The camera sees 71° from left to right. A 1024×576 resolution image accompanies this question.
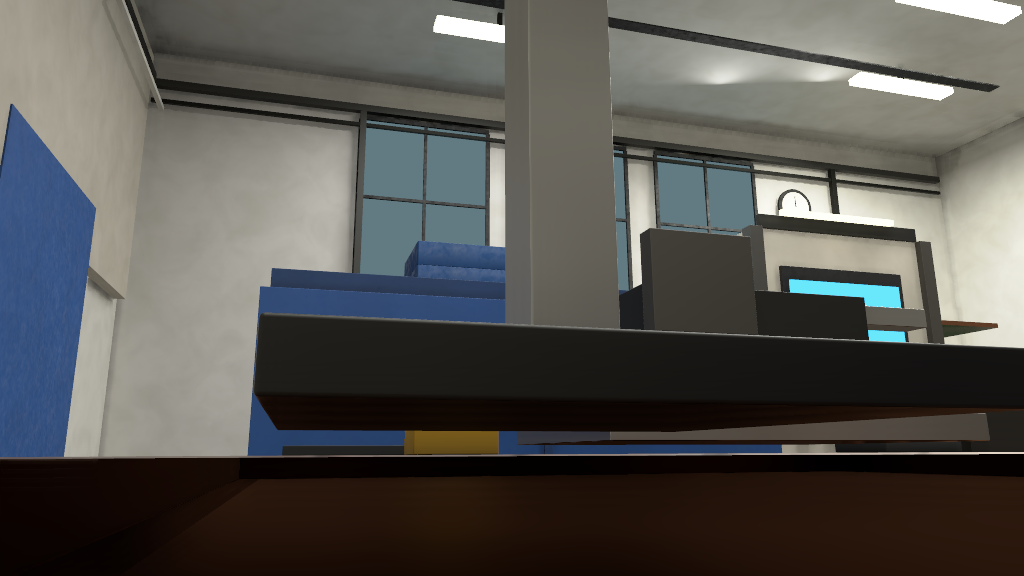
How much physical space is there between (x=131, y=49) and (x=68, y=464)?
20.674 ft

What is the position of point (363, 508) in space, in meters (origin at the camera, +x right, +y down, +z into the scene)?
(-0.172, 0.255, 0.837)

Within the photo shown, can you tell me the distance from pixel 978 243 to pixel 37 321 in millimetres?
9410

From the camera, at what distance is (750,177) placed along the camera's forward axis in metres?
8.35

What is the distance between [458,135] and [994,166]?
6.29 metres

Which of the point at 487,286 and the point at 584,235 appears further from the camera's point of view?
the point at 487,286

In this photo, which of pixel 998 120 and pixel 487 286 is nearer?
pixel 487 286

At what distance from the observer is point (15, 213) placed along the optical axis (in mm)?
3648

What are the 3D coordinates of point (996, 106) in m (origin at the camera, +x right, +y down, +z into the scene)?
(5.295, -1.983, 7.919)

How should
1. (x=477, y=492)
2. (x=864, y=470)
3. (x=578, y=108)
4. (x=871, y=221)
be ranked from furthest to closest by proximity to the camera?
(x=871, y=221)
(x=864, y=470)
(x=477, y=492)
(x=578, y=108)

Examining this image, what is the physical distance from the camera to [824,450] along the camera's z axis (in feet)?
15.79

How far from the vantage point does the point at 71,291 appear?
460.3 centimetres

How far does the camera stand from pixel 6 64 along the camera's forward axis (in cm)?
346.0

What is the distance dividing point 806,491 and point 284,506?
800 millimetres

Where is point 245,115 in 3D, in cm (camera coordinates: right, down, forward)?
(-253.3, -163.9, 688.7)

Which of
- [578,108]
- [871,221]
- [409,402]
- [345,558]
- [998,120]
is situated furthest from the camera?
[998,120]

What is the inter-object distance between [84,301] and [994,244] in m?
9.29

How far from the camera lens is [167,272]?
6.39 m

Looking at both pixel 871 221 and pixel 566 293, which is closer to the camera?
pixel 566 293

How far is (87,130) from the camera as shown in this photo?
4763 mm

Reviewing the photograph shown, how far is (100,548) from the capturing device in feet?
1.59

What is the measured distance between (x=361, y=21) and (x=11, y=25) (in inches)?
126.18

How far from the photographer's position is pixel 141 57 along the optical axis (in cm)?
561.2
